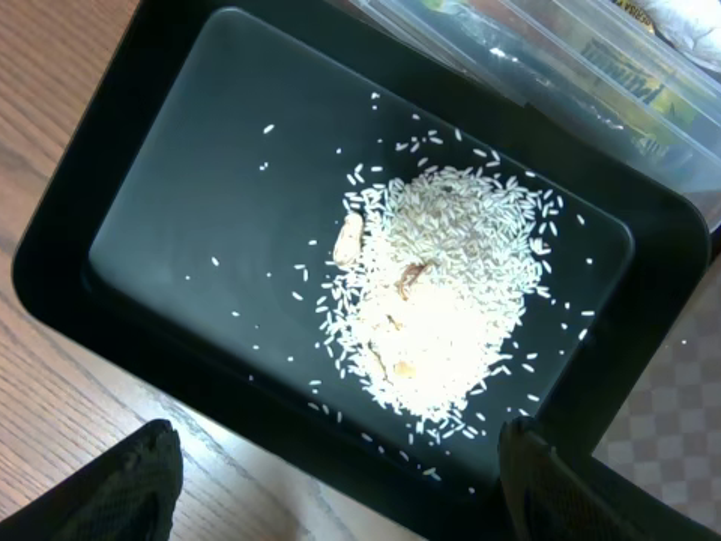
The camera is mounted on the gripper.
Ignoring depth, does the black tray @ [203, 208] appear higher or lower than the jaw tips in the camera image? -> higher
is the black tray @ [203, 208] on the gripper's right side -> no
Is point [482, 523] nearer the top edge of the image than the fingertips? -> no
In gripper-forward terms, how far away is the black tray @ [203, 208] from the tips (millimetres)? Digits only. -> 172
